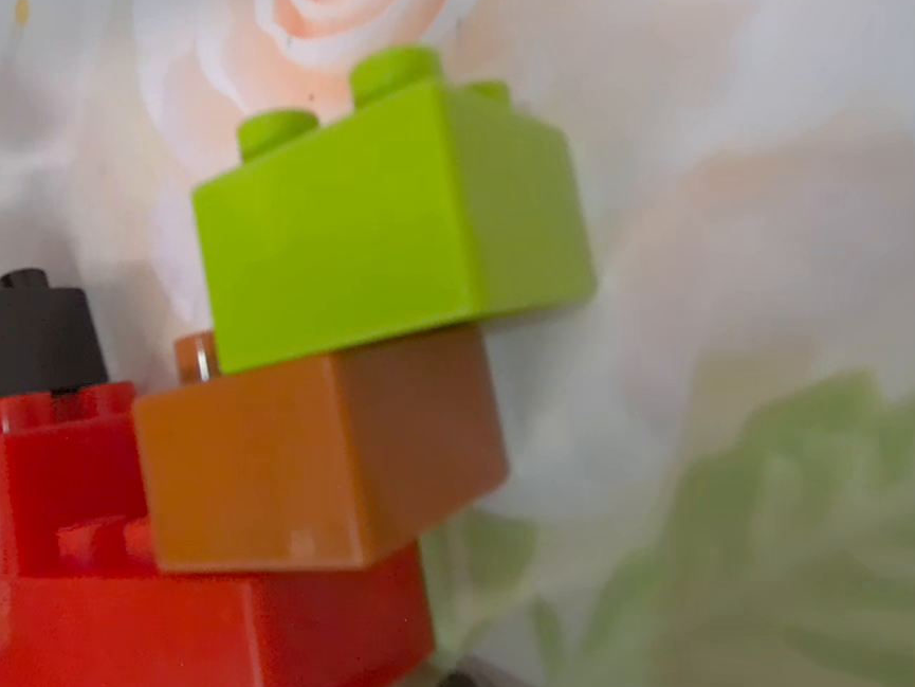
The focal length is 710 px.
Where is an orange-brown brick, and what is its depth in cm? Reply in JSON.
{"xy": [310, 459], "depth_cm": 7.8}
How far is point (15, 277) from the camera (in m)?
0.144
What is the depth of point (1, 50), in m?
0.162
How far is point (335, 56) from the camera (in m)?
0.108
